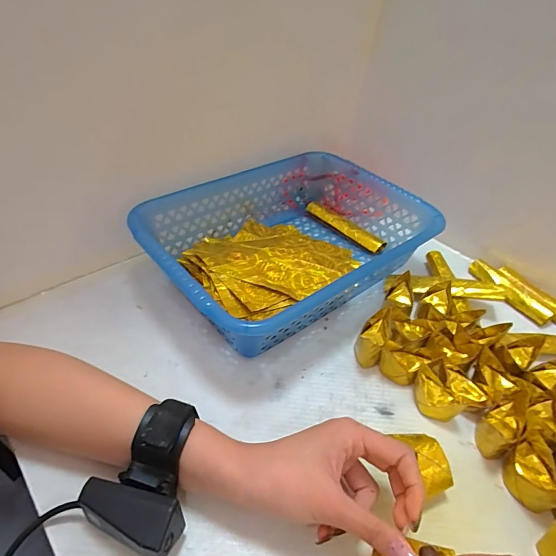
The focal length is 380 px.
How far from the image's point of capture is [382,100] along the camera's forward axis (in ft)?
2.047

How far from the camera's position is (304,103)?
18.66 inches

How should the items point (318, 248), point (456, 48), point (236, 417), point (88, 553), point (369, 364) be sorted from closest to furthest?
point (88, 553) → point (236, 417) → point (369, 364) → point (318, 248) → point (456, 48)

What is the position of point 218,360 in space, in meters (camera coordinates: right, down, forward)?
(-0.061, 0.084, 0.390)

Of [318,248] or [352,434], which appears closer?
[352,434]

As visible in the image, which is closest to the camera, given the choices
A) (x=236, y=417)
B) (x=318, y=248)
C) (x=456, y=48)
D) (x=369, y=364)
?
(x=236, y=417)

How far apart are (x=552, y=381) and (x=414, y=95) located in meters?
0.475

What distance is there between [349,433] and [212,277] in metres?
0.231

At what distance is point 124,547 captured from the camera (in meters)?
0.269

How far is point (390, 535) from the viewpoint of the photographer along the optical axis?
23.8 centimetres

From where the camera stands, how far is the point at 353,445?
0.265m

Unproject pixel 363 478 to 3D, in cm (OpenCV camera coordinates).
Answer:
(6.4, 14.9, 28.5)

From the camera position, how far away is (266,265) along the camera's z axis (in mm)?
456

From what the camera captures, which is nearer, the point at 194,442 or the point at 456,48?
the point at 194,442

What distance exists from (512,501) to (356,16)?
1.661 feet

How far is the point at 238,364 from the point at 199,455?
130 millimetres

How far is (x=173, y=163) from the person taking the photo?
0.389 meters

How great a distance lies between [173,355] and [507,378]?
330 millimetres

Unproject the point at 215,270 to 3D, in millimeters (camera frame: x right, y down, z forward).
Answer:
(-71, -9, 435)

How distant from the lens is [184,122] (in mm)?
334

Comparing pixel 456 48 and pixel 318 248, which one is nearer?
pixel 318 248

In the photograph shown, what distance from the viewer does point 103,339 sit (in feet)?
1.295

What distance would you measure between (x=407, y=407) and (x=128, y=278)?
34.5cm
